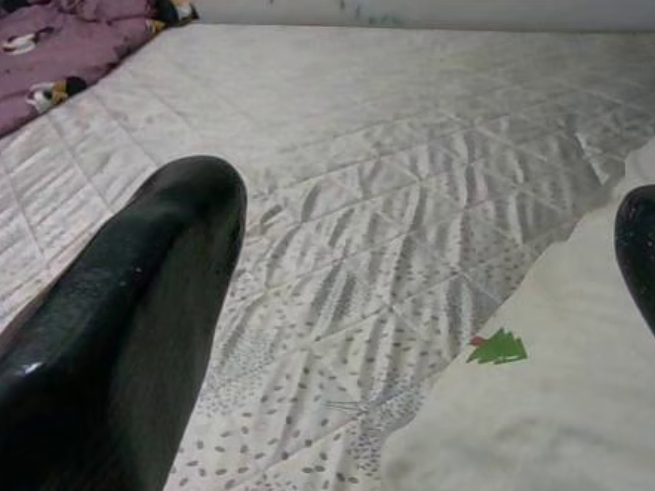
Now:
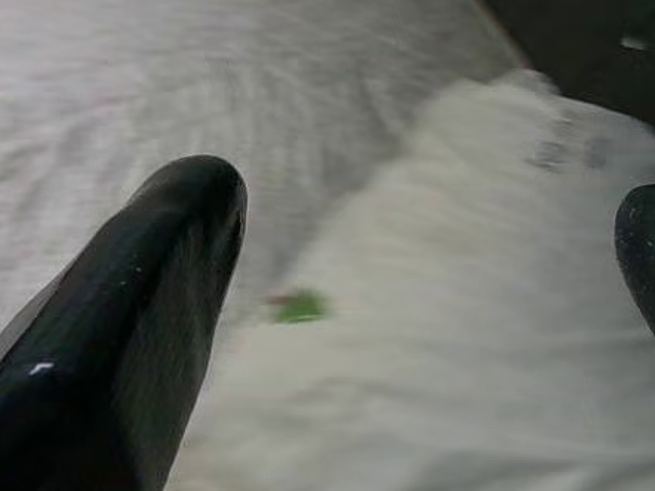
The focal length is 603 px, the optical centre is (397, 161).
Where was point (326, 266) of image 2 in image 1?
[528, 309]
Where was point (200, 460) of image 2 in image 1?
[412, 486]
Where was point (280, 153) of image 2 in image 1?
[489, 208]
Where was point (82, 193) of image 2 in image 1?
[318, 246]
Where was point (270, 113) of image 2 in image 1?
[480, 171]
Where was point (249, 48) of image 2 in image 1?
[460, 112]
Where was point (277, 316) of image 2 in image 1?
[481, 355]
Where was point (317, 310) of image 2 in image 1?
[518, 351]
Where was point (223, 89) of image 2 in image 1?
[436, 151]
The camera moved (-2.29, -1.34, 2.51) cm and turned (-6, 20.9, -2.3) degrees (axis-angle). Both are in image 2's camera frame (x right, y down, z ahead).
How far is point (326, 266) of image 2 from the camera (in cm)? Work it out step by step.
Match in image 1: (528, 309)
Lens distortion: small
With the camera's turn undone = (528, 309) rotated by (6, -20.9, 2.3) degrees = (300, 242)
Disparity in x = 300 - 326 = -26 px
Pixels from centre = 300 - 397 = -97 px
Depth = (focal length * move right - pixels from centre * move ahead) / disparity = (603 * (-2.29) - (-97) * 2.51) / (-26) = (-1380.87 - (-243.47)) / (-26) = -1137.4 / (-26) = 43.7 cm
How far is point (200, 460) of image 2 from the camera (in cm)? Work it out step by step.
Match in image 1: (412, 486)
Lens distortion: small
With the camera's turn undone = (412, 486) rotated by (6, -20.9, 2.3) degrees = (176, 421)
Disparity in y = 421 - 460 = -39 px
Pixels from centre = 421 - 161 = 260 px
Depth = (focal length * move down - pixels from centre * move ahead) / disparity = (603 * (-1.34) - 260 * 2.51) / (-39) = (-808.02 - 652.6) / (-39) = -1460.62 / (-39) = 37.5 cm
